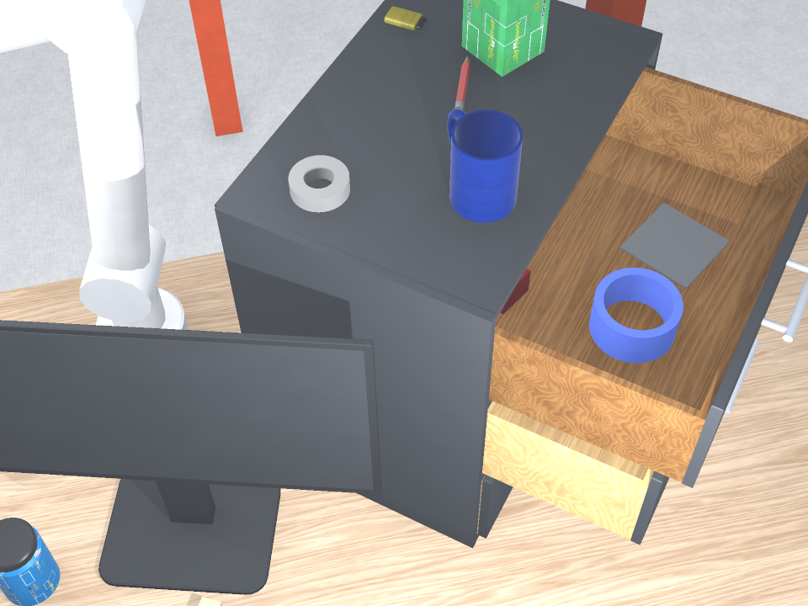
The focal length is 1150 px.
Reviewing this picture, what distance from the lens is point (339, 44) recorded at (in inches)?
134.57

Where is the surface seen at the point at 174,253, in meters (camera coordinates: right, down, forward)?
(-0.586, -0.126, 2.940)

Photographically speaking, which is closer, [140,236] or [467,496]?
[467,496]

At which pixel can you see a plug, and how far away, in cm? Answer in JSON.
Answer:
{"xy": [405, 18], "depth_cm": 135.7}

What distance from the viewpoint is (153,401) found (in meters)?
1.257

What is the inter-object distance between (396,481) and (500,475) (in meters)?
0.167

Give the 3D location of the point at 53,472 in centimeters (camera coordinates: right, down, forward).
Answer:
(-43.0, 20.8, 141.1)

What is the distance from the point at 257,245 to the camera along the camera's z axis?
120.6cm

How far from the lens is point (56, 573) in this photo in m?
1.467

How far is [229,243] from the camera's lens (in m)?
1.231

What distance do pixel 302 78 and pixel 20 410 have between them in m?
2.181

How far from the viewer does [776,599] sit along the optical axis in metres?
1.457

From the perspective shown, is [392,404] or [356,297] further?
[392,404]

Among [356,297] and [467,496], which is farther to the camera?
[467,496]

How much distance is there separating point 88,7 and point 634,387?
66.3cm

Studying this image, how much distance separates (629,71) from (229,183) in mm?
1918

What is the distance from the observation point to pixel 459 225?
1176 millimetres

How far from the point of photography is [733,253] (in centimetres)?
135.7
